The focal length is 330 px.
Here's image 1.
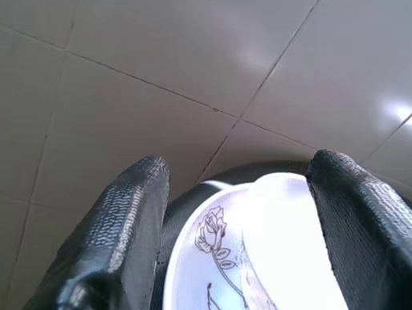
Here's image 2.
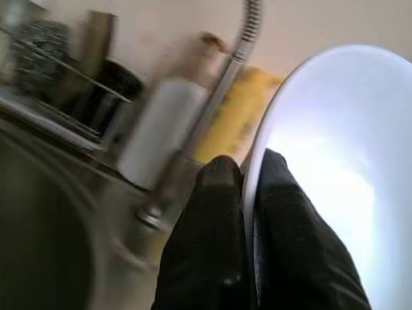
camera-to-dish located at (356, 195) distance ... 15.3cm
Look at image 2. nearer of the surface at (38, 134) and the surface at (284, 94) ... The surface at (284, 94)
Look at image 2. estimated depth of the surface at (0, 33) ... 35.1cm
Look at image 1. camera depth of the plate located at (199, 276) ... 19.9cm
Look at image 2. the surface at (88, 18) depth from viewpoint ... 39.1cm
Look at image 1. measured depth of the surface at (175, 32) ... 29.7cm
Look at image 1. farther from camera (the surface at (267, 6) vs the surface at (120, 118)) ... The surface at (120, 118)
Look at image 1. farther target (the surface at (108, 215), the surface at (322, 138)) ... The surface at (322, 138)
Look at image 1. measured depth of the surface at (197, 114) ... 36.1cm
